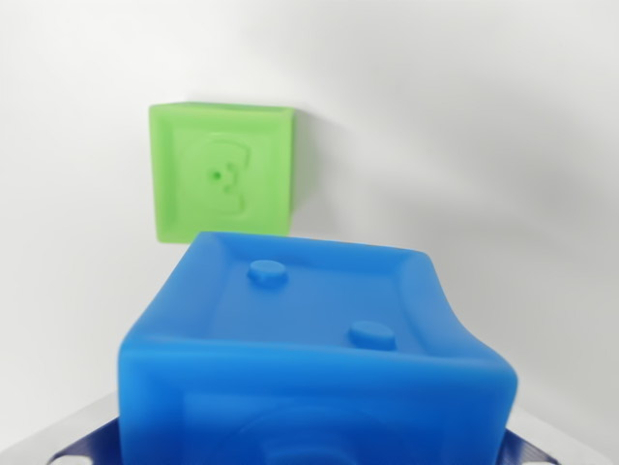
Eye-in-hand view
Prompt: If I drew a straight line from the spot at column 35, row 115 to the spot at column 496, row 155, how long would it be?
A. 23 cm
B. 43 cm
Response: A

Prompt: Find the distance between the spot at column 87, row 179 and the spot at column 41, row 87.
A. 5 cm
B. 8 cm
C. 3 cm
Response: A

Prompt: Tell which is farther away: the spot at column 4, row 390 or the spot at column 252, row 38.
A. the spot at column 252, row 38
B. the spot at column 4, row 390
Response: B

